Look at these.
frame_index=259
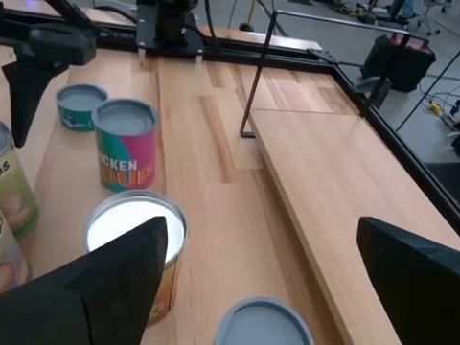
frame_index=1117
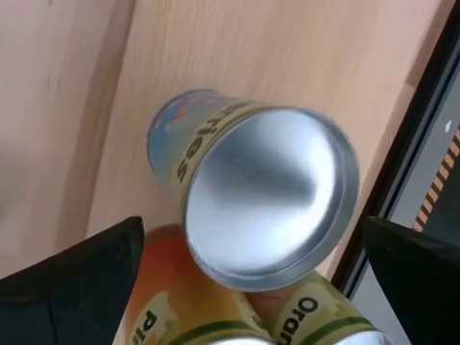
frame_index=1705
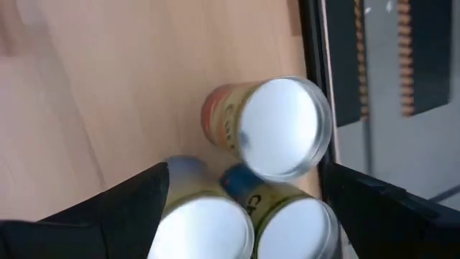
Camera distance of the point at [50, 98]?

0.222 metres.

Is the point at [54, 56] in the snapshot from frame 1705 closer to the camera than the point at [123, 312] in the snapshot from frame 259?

No.

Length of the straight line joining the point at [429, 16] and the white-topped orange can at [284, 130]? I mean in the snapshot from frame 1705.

1.803 metres.

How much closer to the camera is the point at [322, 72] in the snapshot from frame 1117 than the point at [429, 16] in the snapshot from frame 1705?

1.157 metres.

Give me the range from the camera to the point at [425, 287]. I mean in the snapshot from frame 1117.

0.078 metres.

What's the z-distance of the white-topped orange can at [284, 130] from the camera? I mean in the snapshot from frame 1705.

0.146 metres.

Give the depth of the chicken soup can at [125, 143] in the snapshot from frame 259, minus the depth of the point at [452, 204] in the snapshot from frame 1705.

-1.524 metres.

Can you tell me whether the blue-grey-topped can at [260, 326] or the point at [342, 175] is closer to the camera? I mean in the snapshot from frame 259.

The blue-grey-topped can at [260, 326].

